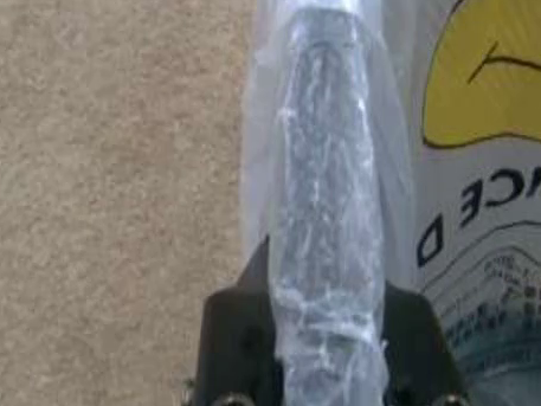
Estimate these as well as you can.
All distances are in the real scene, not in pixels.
The distance from pixel x=501, y=84 to pixel x=201, y=187 is twenty-three centimetres.
The camera depth at pixel x=201, y=187 is thirty-nine centimetres.
The nearer to the camera, of pixel x=27, y=316 and pixel x=149, y=64, is pixel x=27, y=316.
Between pixel x=88, y=130 and pixel x=501, y=84, the lens is nearest to pixel x=501, y=84.
By my estimate, pixel x=7, y=17 is forty-five centimetres from the camera.
Along the camera's viewing axis, pixel x=104, y=18 is forty-four centimetres out.
The segment joining pixel x=88, y=130 and pixel x=149, y=64 has a length of six centimetres.
